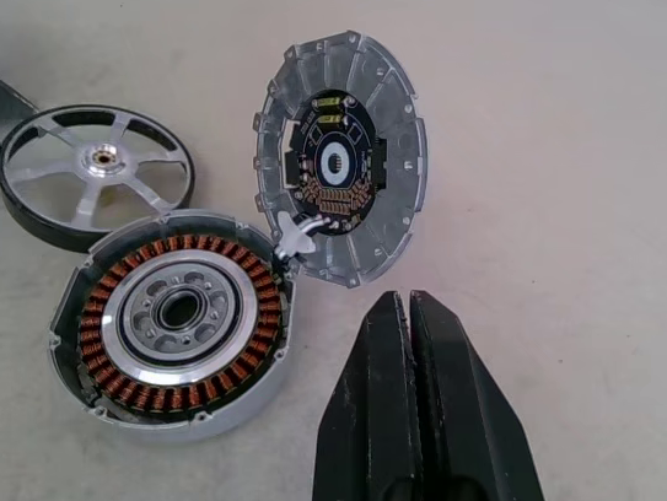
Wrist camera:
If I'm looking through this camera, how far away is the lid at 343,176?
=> approx. 7.1 inches
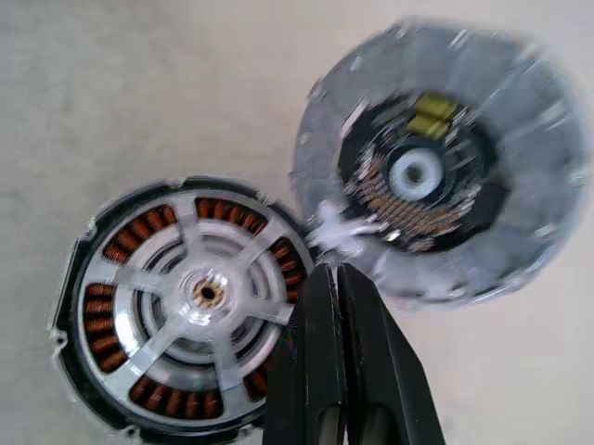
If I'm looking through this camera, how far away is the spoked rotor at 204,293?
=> approx. 4.5 inches
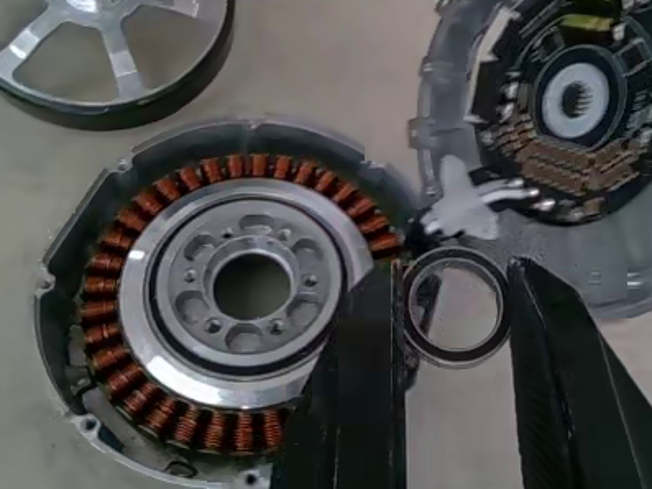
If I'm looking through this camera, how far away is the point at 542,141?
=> approx. 5.4 inches
